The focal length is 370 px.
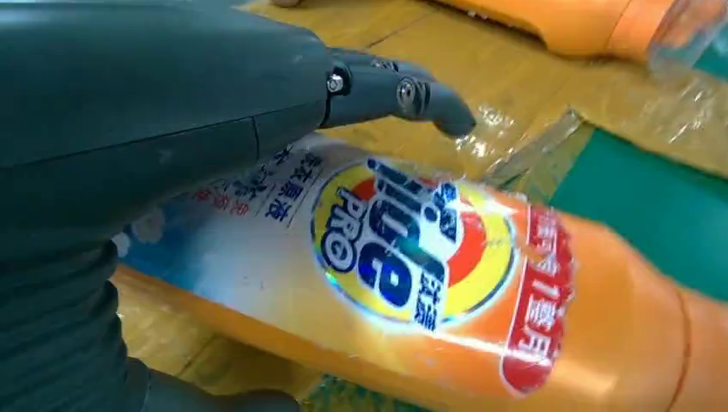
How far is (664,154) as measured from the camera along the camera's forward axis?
0.202 metres

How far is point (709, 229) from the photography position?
175 mm

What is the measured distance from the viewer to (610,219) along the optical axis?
0.178 meters

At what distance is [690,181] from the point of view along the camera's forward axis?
0.634 feet

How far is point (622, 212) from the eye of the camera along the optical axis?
7.10 inches
